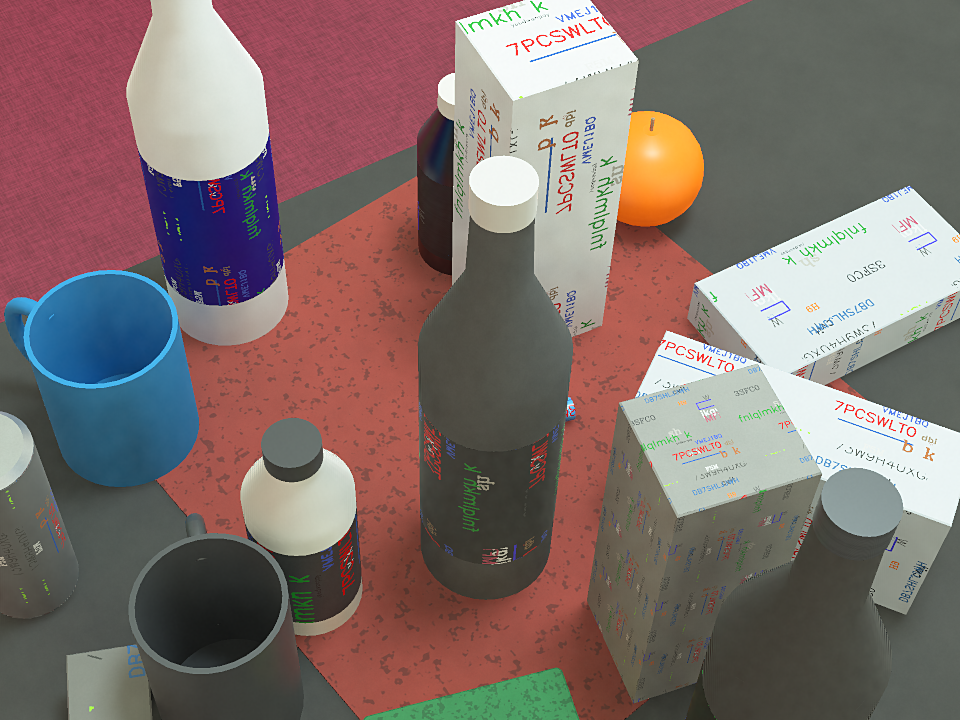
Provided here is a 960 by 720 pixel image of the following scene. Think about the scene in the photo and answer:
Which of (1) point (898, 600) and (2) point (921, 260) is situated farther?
(2) point (921, 260)

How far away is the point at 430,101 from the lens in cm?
218.6

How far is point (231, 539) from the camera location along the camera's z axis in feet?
2.51

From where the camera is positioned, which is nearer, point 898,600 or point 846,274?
point 898,600

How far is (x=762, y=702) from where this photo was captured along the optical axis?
24.92 inches

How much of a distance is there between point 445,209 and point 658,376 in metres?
0.20

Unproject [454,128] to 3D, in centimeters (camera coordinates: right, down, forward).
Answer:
(-1.5, -13.5, 89.6)

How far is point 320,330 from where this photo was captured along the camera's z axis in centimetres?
98.9

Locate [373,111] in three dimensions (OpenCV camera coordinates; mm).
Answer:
(-151, -352, 2171)

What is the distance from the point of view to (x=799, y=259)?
987 millimetres

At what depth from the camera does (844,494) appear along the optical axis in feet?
1.86

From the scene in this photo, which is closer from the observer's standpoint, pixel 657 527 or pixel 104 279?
pixel 657 527

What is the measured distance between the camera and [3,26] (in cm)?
226.3

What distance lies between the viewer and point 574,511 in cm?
91.0

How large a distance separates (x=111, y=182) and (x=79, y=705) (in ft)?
4.55

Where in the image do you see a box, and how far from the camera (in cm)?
[552, 120], 82.1 cm

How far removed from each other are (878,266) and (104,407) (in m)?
0.49

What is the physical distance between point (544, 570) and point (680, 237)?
0.28 metres
